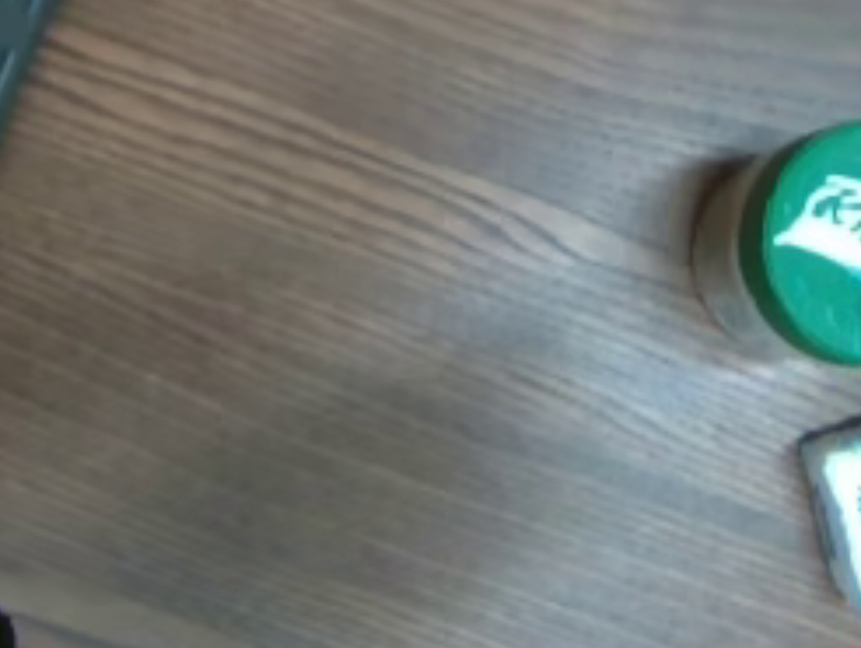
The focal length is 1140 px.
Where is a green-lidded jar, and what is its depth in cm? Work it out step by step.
Pixel: (848, 257)
Endpoints: (848, 124), (848, 362)
Apparent size = 362 − 124 = 238 px
Real size ≈ 6.2 cm
Distance = focal length × real size ÷ apparent size = 1140 × 6.2 ÷ 238 = 29.7 cm
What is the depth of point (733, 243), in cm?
31.3
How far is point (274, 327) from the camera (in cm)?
36.2
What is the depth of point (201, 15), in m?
0.37
